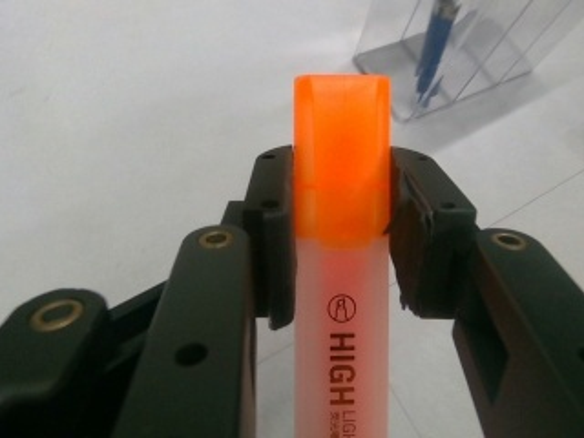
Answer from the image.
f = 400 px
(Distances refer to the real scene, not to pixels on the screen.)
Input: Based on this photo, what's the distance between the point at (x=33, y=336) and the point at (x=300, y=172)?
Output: 2.5 in
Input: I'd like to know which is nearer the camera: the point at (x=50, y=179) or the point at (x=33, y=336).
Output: the point at (x=33, y=336)
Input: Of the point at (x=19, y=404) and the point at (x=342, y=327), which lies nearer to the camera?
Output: the point at (x=19, y=404)
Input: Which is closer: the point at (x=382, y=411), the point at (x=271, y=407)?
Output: the point at (x=382, y=411)
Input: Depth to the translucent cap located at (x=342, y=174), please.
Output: 3.9 in
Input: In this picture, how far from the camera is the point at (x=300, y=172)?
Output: 4.0 in
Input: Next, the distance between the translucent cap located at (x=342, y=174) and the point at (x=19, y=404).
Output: 3.0 in
